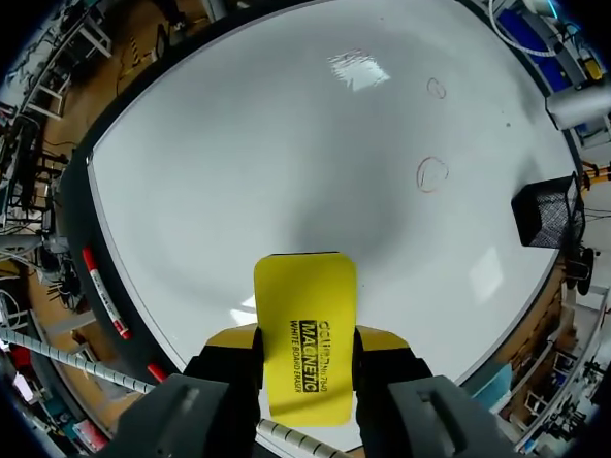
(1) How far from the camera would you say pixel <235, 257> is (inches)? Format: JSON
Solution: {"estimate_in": 7.5}
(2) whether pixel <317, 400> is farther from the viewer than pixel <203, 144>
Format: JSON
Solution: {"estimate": false}
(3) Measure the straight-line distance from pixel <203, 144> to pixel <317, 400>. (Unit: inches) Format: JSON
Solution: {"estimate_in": 9.2}
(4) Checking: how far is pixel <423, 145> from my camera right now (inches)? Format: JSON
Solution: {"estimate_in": 7.5}
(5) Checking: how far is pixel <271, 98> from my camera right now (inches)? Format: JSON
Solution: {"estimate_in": 7.7}
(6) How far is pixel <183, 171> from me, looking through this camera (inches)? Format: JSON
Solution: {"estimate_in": 7.7}
